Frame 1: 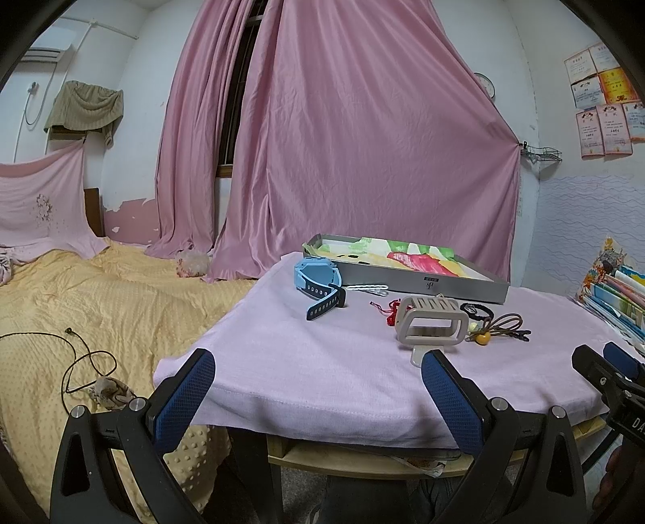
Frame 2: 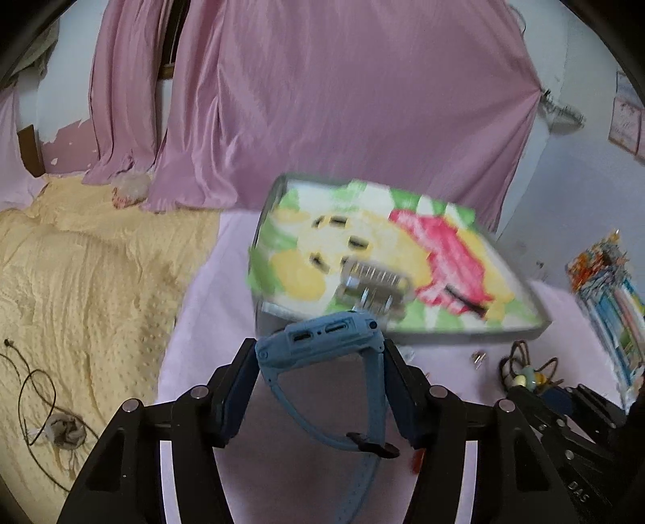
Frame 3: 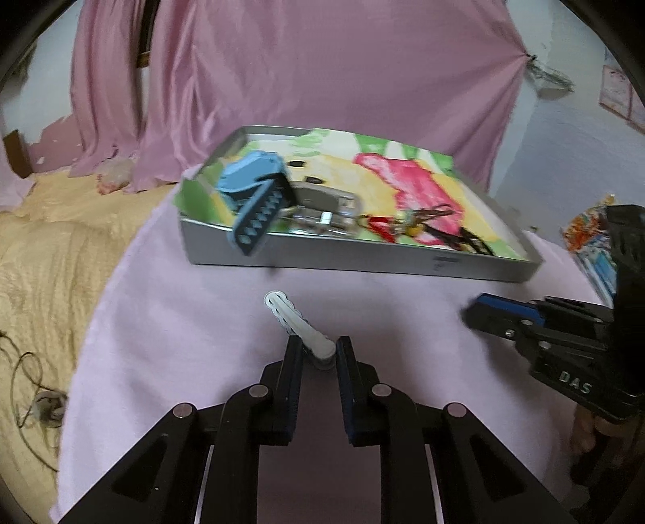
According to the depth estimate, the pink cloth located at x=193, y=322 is 4.9 inches from the camera.
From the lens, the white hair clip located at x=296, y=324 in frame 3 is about 5.2 inches away.
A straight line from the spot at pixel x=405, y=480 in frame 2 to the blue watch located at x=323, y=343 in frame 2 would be 4.6 inches long.
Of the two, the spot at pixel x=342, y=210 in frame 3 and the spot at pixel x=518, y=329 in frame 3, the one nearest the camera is the spot at pixel x=518, y=329 in frame 3.
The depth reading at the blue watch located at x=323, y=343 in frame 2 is 3.7 inches.
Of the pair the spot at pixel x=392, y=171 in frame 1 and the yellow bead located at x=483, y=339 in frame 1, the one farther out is the spot at pixel x=392, y=171 in frame 1.
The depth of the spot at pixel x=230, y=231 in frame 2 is 10.1 inches.
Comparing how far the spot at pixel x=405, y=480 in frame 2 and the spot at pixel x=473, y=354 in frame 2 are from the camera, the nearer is the spot at pixel x=405, y=480 in frame 2.
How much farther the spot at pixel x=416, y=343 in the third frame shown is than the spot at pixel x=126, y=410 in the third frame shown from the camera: 2.4 inches.
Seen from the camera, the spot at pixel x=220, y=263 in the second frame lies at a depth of 8.5 inches.
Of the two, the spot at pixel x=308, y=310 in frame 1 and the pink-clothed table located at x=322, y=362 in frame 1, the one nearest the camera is the pink-clothed table located at x=322, y=362 in frame 1.
